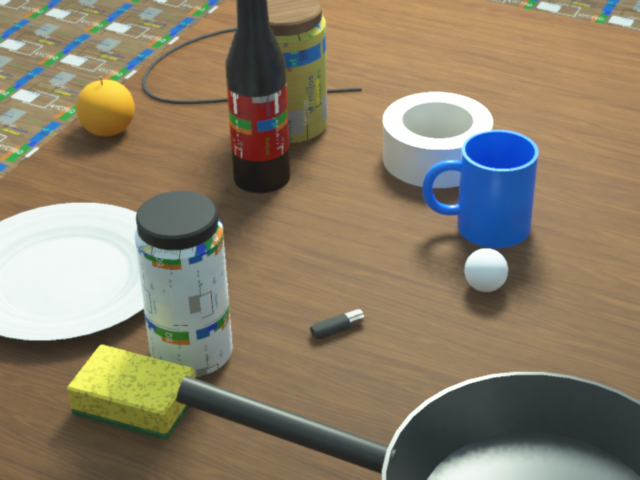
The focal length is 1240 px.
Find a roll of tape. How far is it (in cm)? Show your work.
Location: (433, 123)
Edge pixels: (383, 160), (473, 100)
Span in the image = √((473 - 383)² + (160 - 100)²) = 108 px
Physical span ≈ 12.0 cm
Depth = focal length × physical span / span in the image = 1240 × 12.0 / 108 = 137.8 cm
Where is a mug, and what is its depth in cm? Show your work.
Location: (490, 191)
Edge pixels: (473, 242), (484, 131)
Span in the image = √((484 - 473)² + (242 - 131)²) = 112 px
Physical span ≈ 10.9 cm
Depth = focal length × physical span / span in the image = 1240 × 10.9 / 112 = 120.7 cm
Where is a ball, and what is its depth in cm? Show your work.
Location: (486, 270)
Edge pixels: (465, 270), (507, 270)
Span in the image = 507 - 465 = 42 px
Physical span ≈ 3.8 cm
Depth = focal length × physical span / span in the image = 1240 × 3.8 / 42 = 112.2 cm
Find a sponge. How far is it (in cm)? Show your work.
Location: (129, 392)
Edge pixels: (120, 427), (139, 355)
Span in the image = √((139 - 120)² + (427 - 355)²) = 74 px
Physical span ≈ 6.3 cm
Depth = focal length × physical span / span in the image = 1240 × 6.3 / 74 = 105.6 cm
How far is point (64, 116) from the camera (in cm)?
297.7
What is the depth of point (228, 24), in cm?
160.3
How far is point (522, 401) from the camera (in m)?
1.00
